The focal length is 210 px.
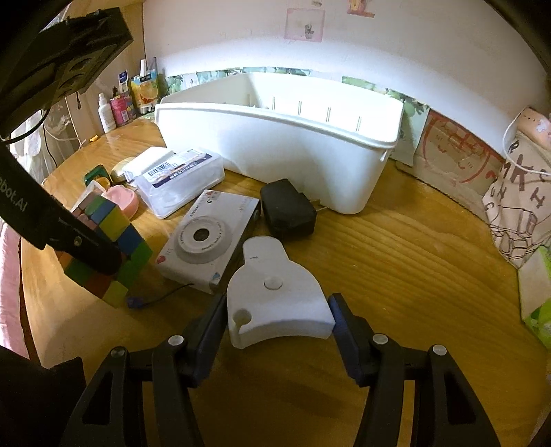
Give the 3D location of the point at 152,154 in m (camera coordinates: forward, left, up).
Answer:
(0.220, 0.162, 0.113)

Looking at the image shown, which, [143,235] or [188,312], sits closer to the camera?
[188,312]

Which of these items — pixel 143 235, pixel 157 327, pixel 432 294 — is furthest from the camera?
pixel 143 235

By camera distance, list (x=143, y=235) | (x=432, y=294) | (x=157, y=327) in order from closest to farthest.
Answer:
(x=157, y=327) < (x=432, y=294) < (x=143, y=235)

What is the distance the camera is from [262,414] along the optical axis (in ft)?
0.32

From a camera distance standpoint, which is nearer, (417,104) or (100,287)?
(100,287)

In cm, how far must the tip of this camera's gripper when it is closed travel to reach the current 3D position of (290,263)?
2.5

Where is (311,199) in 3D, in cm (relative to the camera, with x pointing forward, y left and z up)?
(20.0, -3.2, 4.1)

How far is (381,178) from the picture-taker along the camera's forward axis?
246 millimetres

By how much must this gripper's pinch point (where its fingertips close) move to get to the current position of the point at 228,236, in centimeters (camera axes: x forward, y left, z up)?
(2.1, 3.7, 4.1)

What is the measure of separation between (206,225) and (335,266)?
105 mm

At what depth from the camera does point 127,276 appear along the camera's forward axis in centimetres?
11.8

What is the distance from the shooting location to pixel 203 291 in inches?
5.78

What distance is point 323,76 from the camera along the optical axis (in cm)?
28.3

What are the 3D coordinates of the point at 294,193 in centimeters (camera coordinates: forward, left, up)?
(17.9, -1.3, 4.3)

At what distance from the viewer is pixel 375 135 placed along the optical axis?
30.6 centimetres

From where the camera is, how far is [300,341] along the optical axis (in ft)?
0.42

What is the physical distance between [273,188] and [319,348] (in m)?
0.14

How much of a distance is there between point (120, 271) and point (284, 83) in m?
0.40

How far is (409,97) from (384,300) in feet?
1.03

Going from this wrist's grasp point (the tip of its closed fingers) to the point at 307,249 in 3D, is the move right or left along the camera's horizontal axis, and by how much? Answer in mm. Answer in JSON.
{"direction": "right", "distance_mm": 23}

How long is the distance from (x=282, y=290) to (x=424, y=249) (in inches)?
6.29

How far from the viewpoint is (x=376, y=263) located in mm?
166

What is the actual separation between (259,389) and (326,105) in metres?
0.41

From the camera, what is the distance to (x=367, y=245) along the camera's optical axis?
0.582 feet

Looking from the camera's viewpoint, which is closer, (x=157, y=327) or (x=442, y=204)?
(x=157, y=327)

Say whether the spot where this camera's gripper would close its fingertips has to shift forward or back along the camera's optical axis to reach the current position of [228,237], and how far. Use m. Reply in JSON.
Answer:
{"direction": "forward", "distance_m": 0.020}
